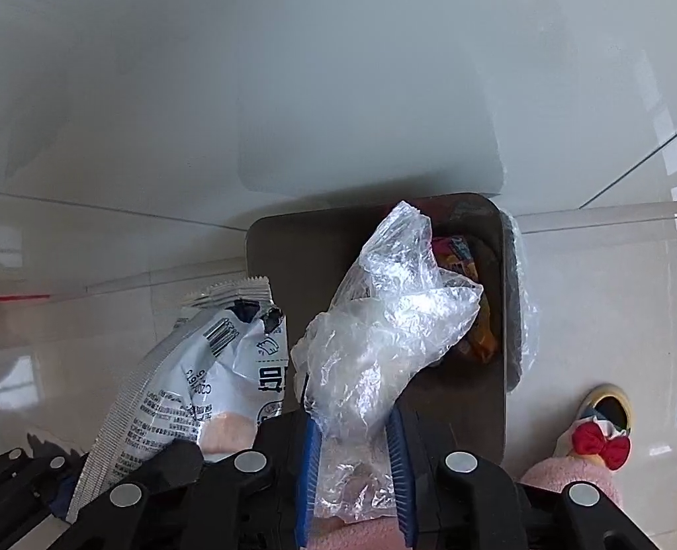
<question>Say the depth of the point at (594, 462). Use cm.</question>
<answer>45.5 cm</answer>
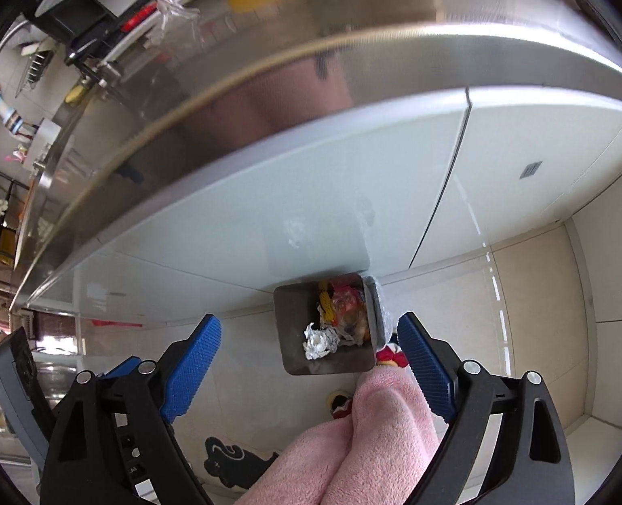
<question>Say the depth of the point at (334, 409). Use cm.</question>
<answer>71.4 cm</answer>
